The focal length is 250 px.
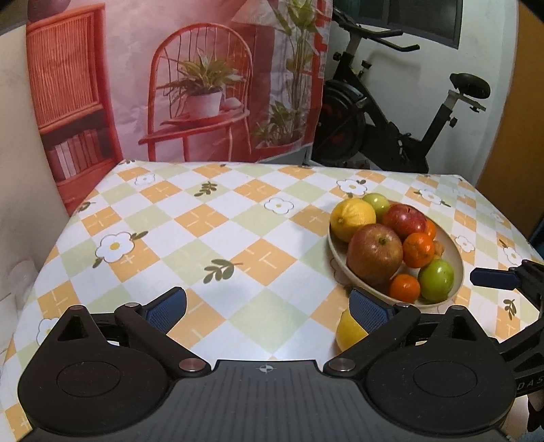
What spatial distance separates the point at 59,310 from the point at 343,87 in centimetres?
143.8

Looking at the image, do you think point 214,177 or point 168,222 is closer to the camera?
point 168,222

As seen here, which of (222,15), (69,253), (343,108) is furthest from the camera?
(343,108)

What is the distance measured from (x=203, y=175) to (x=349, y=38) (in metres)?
1.27

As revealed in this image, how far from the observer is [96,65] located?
430mm

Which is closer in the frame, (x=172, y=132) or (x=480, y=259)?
(x=480, y=259)

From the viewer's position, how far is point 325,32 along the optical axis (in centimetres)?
95.2

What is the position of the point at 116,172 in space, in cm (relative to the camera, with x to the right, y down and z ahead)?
(-30.6, -11.7, 44.4)

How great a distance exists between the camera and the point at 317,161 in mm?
1486

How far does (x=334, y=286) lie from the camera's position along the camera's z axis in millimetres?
266

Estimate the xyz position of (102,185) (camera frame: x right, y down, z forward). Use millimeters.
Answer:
(-307, -83, 400)

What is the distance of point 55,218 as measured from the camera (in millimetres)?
572

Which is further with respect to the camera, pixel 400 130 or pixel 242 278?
pixel 400 130

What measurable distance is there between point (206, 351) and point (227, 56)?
2.842 feet

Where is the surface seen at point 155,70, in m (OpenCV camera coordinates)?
(-0.315, -0.455, 0.570)

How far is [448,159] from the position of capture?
3.851ft

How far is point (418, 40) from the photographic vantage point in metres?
0.94

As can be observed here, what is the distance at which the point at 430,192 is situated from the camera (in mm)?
459

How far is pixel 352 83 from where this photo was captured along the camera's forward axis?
1141 millimetres

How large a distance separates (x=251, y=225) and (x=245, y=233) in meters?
0.02

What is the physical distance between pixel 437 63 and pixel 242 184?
1.40m

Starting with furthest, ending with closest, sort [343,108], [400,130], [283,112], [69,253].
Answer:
1. [400,130]
2. [343,108]
3. [283,112]
4. [69,253]

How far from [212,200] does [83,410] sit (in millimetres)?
355
